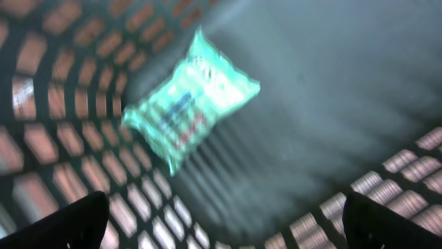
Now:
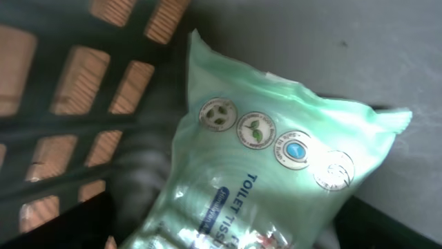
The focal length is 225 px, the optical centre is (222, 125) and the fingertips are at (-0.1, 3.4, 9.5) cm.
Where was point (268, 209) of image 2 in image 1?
[206, 104]
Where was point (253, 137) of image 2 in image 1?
[208, 76]
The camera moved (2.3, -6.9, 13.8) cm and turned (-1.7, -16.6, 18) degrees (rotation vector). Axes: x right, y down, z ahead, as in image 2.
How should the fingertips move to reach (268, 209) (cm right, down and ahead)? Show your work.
In image 1: (206, 104)
Lens distortion: small
Corrected for the turn = (206, 104) rotated by (1.7, 16.6, -18) degrees = (264, 93)
Shift in y = 93 - 209 = -116 px
Pixels from centre = 93 - 125 = -32 px
Depth = (focal length * move down - pixels from centre * move ahead) / shift = (225 * (-6.9) - (-32) * 13.8) / (-116) = (-1552.5 - (-441.6)) / (-116) = -1110.9 / (-116) = 9.6 cm
Right of the camera = (x - centre x) * depth / focal length = (268 - 222) * 9.6 / 225 = 2.0 cm
Down from the camera = (y - centre y) * depth / focal length = (209 - 125) * 9.6 / 225 = 3.6 cm
Offset = (right, down, depth) - fingertips = (2.0, 3.6, 9.6) - (-0.1, 3.4, 9.5) = (2.1, 0.2, 0.1) cm
Between the fingers? maybe
